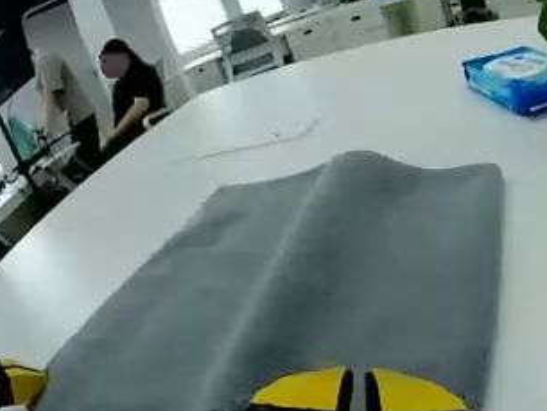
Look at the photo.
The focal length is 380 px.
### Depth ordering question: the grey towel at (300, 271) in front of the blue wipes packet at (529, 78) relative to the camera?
Yes

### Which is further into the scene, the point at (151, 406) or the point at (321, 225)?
The point at (321, 225), by depth.

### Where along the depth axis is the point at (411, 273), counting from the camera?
22.1 cm from the camera.

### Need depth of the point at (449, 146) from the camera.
I'd say 34.2 cm.

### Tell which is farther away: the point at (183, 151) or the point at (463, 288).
My answer is the point at (183, 151).

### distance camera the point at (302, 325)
I'd estimate 21.9 cm.

